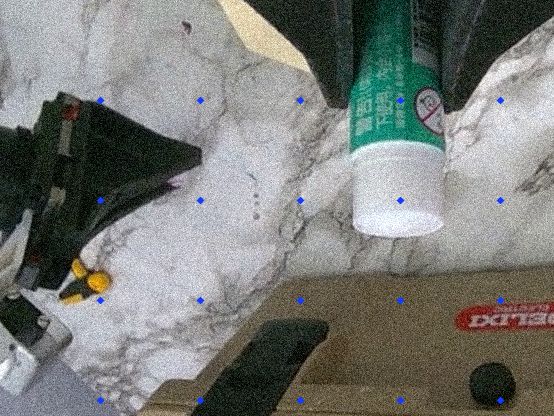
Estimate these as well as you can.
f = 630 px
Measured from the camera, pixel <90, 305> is 26.8 inches away.
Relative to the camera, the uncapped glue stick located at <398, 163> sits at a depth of 4.5 inches.
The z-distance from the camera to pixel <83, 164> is 14.5 inches.
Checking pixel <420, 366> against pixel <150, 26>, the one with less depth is pixel <420, 366>.
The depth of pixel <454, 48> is 4.0 inches.
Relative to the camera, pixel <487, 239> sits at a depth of 16.8 inches.
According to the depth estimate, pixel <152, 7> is 18.1 inches from the camera.
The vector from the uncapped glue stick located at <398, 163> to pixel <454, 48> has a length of 0.9 inches.
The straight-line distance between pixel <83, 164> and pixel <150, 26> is 5.9 inches.
